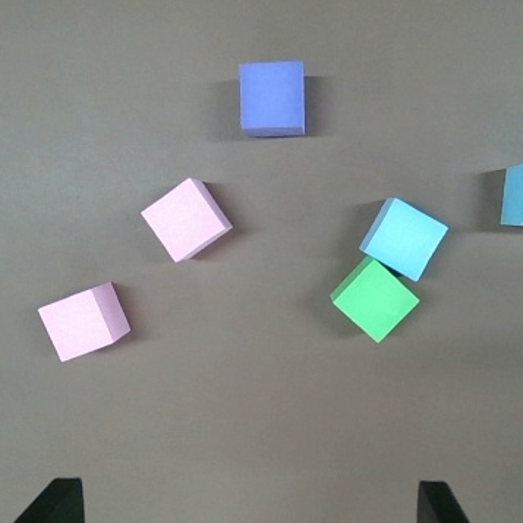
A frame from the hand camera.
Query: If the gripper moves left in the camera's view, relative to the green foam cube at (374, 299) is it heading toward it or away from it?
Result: away from it
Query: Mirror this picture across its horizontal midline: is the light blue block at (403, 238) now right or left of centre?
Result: right
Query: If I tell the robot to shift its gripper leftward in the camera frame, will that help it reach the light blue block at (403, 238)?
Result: no
